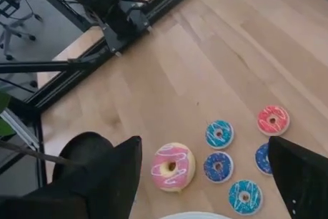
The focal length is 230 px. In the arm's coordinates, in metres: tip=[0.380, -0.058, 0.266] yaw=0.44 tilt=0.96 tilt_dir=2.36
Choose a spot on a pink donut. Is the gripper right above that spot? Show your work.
Pink donut: pixel (172, 167)
Going straight down, the gripper lands at: (280, 209)
Offset right in the image ≈ -0.165 m
Offset up in the image ≈ 0.075 m
Image right, in the arm's axes = (cos(yaw), sin(yaw)) = (cos(0.44), sin(0.44)) = (0.905, 0.426)
Image up, in the arm's axes = (-sin(yaw), cos(yaw)) = (-0.426, 0.905)
Move = offset right × image right + offset up × image up = -0.165 × (0.905, 0.426) + 0.075 × (-0.426, 0.905) = (-0.181, -0.002) m
New position = tip + move = (0.380, -0.058) + (-0.181, -0.002) = (0.199, -0.060) m
Distance to move = √((-0.181)² + (-0.002)²) = 0.181 m
Lined up (within 0.02 m)? 0.181 ≥ 0.02, so no
